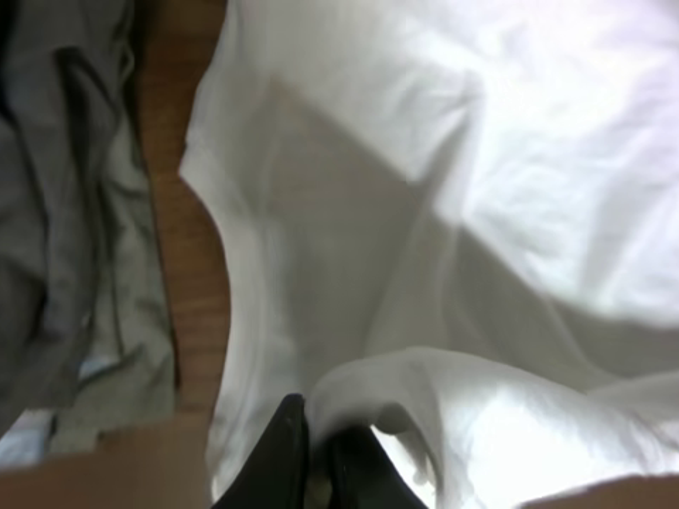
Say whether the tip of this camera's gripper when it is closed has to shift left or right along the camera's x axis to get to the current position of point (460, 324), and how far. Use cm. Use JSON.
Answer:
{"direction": "right", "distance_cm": 7.2}

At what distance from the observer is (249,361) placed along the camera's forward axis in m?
0.251

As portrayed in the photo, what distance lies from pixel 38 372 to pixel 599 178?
29.5 cm

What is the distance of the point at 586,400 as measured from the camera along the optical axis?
251 millimetres

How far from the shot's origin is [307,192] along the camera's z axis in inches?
10.09

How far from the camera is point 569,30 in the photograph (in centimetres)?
26.9

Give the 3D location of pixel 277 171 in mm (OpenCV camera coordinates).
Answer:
(-35, -46, 255)

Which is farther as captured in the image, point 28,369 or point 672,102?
point 672,102

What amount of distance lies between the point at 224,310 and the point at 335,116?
125mm

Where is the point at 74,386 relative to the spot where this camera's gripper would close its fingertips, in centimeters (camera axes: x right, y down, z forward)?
(-11.4, 2.6, 10.6)

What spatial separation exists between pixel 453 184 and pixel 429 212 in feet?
0.069

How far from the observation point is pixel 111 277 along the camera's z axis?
0.227 meters

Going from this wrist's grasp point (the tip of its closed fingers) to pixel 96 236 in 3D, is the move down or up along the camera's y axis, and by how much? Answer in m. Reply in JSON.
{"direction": "up", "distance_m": 0.042}

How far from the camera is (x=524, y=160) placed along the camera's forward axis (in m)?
0.265

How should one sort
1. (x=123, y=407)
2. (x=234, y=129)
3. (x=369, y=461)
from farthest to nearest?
(x=234, y=129) → (x=123, y=407) → (x=369, y=461)

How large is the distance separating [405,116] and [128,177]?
15.4 centimetres

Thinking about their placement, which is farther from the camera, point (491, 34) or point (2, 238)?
point (491, 34)

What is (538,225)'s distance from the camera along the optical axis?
0.867 ft

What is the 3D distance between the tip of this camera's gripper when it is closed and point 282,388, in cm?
16.3

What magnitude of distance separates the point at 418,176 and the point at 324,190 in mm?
53

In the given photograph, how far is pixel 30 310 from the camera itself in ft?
0.564

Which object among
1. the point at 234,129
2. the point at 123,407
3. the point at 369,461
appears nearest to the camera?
the point at 369,461

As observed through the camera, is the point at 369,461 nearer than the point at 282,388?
Yes

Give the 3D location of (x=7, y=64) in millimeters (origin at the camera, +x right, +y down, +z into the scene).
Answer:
(-131, -75, 174)

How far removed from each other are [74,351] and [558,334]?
0.246 m

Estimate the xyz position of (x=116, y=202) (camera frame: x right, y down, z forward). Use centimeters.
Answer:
(-11.3, -2.6, 22.6)

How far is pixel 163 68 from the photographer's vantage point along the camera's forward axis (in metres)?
0.252
